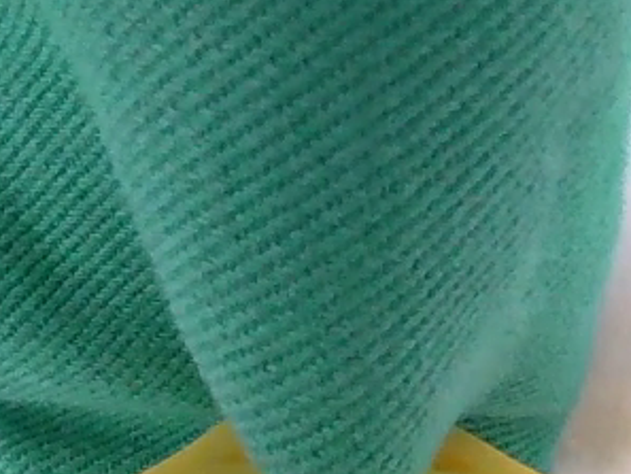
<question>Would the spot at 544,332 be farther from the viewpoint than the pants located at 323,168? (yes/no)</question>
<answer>Yes.</answer>
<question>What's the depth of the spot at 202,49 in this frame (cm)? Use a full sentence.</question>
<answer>The distance from the camera to the spot at 202,49 is 6.3 centimeters.</answer>
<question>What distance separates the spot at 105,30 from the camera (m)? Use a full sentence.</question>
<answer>The estimated depth of the spot at 105,30 from the camera is 0.067 meters.</answer>
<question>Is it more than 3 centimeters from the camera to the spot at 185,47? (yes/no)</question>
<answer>Yes.</answer>
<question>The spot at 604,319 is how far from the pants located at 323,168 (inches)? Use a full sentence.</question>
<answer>The distance of the pants located at 323,168 from the spot at 604,319 is about 1.7 inches.</answer>
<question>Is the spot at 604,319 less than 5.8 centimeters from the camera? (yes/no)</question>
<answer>No.</answer>
